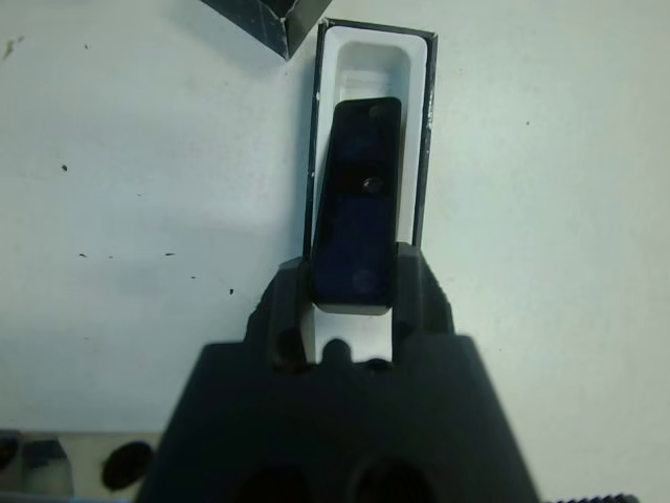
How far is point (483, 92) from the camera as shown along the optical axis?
0.159 meters

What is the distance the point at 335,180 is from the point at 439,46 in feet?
0.332

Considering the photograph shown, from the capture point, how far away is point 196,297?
0.144m

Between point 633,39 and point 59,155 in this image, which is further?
point 633,39

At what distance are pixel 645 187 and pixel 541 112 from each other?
7.7 cm

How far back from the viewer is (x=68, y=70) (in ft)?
0.438

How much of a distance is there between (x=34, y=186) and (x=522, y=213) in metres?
0.233

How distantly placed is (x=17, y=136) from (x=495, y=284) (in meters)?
0.236

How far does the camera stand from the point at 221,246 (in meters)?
0.145

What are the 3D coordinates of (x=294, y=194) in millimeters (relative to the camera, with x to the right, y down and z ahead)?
(-24, -35, 148)

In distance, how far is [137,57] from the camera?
0.137 metres

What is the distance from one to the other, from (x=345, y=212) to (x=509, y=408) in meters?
0.141

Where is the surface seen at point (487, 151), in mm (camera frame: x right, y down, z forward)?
(73, -61, 160)

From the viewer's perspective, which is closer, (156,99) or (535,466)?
(156,99)

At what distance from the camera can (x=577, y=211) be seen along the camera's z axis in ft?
0.550

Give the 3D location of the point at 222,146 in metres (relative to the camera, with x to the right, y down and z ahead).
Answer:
(-0.057, -0.056, 0.143)

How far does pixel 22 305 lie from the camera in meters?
0.135

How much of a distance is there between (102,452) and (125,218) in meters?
0.108

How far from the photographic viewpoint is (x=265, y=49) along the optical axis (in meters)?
0.144

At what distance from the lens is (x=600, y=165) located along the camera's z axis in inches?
6.63

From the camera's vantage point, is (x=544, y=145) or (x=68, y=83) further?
(x=544, y=145)
